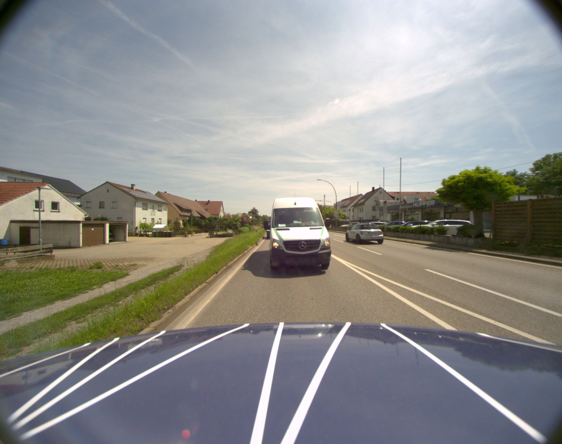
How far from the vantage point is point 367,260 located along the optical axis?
8426 millimetres

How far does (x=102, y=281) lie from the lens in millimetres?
7082

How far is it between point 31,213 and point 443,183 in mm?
35197

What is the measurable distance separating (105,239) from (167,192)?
118 feet

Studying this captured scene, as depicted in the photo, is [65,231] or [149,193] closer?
[65,231]

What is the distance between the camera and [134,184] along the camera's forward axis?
38.3 m

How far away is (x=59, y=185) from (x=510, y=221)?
2222 inches

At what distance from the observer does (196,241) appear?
84.9ft

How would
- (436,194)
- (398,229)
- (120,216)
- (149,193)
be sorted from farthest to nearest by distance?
1. (149,193)
2. (120,216)
3. (398,229)
4. (436,194)

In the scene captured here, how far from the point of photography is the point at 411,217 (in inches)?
1527

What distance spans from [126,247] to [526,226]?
2717 cm

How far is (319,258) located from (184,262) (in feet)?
27.5

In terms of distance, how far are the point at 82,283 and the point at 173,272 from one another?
9.06ft

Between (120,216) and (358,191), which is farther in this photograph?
(120,216)

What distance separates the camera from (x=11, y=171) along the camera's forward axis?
26699 millimetres

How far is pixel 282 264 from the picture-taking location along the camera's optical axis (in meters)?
5.77

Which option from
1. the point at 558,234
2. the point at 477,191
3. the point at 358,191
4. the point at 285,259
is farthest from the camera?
the point at 358,191

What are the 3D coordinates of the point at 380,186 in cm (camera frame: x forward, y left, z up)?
(5943, -2966, 1141)

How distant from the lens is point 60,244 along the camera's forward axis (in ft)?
59.9

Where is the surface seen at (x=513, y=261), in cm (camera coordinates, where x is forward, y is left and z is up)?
(722, -845, -135)

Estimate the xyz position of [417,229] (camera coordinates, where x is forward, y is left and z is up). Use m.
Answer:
(14.84, -10.17, -0.43)

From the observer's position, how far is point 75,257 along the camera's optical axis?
13400mm

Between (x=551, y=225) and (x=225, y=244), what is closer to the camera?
(x=551, y=225)
